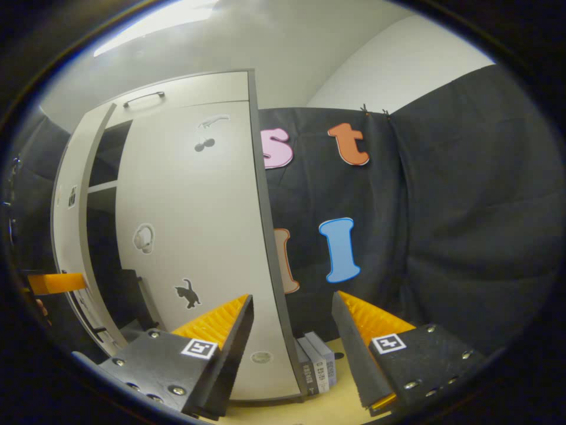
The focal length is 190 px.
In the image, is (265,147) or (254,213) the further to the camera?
(265,147)

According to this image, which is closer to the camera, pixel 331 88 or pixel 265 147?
pixel 265 147

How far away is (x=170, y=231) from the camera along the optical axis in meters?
0.249

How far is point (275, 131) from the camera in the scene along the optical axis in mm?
870

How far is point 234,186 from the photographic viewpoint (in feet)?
0.934

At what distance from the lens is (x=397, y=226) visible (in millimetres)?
790

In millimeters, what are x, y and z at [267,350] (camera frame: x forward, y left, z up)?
(248, 29, -273)

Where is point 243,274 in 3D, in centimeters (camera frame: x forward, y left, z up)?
(26.4, 5.9, -10.5)

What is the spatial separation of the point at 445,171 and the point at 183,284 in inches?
41.58

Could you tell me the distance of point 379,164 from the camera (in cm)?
85.8

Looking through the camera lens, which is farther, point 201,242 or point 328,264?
point 328,264

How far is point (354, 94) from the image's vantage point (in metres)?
1.371

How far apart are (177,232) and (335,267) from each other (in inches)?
26.54

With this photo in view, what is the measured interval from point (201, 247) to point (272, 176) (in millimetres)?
617

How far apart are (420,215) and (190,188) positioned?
0.953m

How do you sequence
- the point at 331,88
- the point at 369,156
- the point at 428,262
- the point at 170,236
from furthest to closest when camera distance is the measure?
the point at 331,88
the point at 369,156
the point at 428,262
the point at 170,236

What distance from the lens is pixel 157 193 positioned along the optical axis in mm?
254

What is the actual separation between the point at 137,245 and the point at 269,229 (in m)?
0.218

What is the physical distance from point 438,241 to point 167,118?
3.531 feet

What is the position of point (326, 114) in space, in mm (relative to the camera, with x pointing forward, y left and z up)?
(944, -249, 645)

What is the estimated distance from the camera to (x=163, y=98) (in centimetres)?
30.3

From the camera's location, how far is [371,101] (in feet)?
3.880

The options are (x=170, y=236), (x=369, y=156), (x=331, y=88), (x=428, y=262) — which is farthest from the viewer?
(x=331, y=88)
